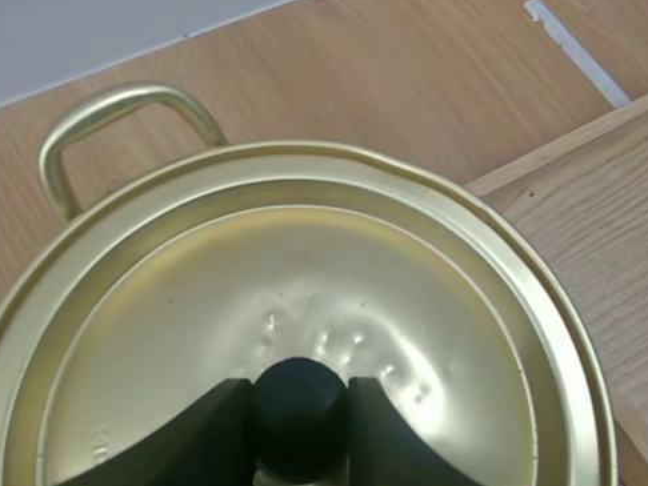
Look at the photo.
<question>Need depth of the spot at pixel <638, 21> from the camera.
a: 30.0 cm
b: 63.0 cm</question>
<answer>a</answer>
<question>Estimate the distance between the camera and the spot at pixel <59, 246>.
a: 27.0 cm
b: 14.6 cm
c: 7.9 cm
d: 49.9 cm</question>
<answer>b</answer>
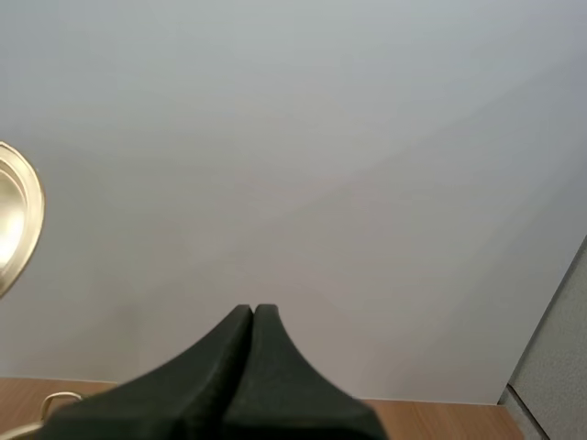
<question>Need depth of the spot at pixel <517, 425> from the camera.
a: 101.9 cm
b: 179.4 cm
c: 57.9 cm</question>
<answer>c</answer>
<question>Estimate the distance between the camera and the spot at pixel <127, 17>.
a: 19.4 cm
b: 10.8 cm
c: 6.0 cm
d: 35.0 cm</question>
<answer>d</answer>
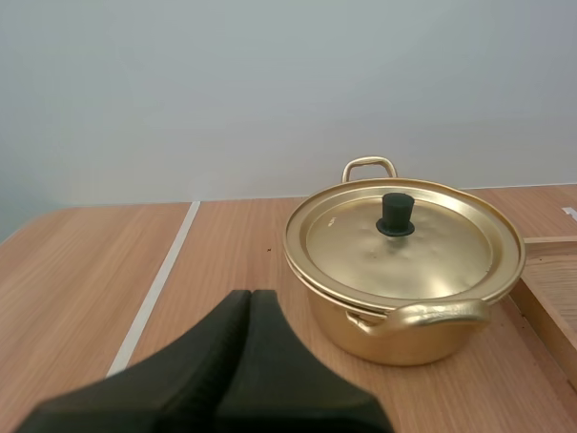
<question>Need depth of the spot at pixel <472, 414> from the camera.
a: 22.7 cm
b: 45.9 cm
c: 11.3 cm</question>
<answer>a</answer>
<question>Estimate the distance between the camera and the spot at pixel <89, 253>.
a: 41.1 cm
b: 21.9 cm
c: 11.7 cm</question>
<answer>a</answer>
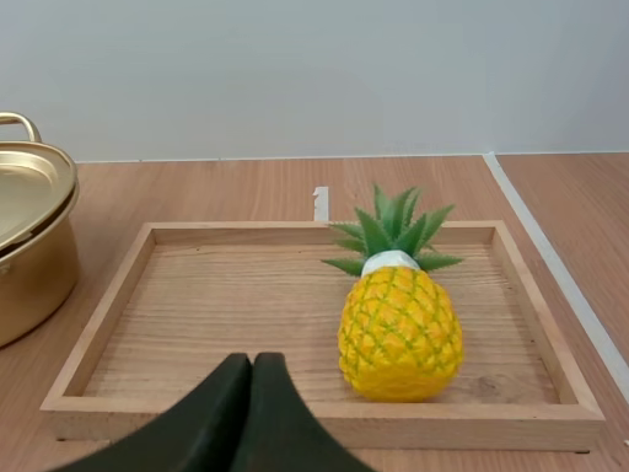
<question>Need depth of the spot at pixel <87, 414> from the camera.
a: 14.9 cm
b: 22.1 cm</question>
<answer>b</answer>
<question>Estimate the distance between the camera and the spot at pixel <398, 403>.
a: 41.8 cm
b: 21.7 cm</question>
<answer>b</answer>
